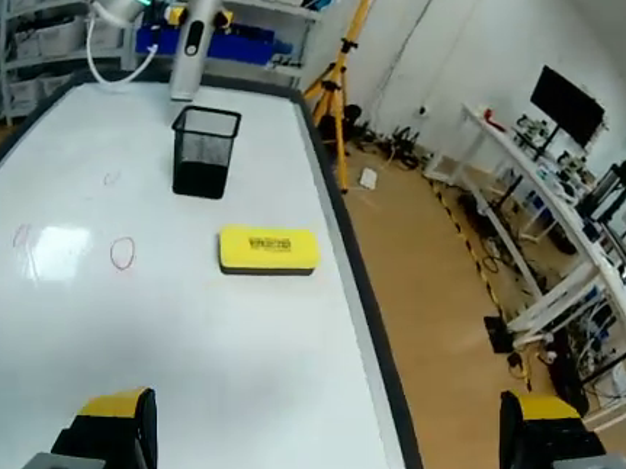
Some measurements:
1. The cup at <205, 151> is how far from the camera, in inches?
It's about 12.7 inches away.
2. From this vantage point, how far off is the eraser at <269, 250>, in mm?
Its depth is about 324 millimeters.
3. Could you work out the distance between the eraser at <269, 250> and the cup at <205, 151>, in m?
I get 0.142 meters.
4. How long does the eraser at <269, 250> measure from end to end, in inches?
It's 4.3 inches long.
